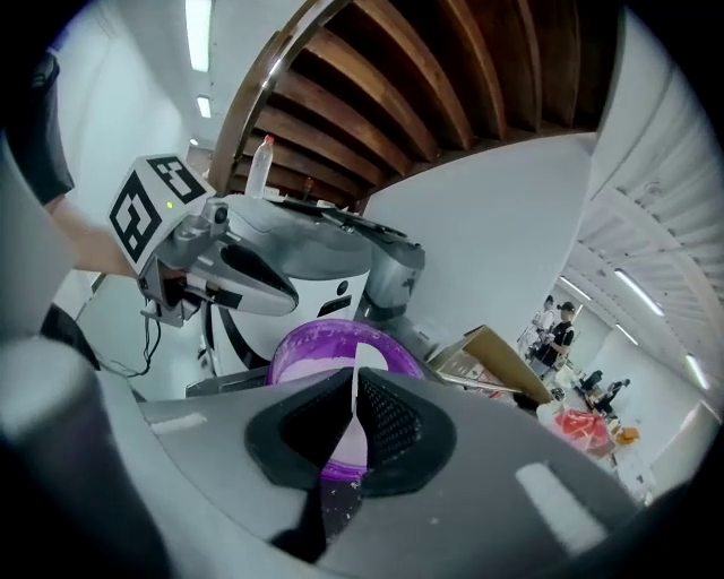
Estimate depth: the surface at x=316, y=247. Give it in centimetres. About 38.5 centimetres from the camera.
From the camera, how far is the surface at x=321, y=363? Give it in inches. Depth: 8.6 inches.
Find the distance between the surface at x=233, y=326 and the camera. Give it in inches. Around 16.2 inches.
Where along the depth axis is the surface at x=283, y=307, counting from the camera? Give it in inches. Close to 6.1 inches.
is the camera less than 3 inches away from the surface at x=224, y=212 nope
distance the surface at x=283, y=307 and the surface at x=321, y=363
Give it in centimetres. About 11.0 centimetres.
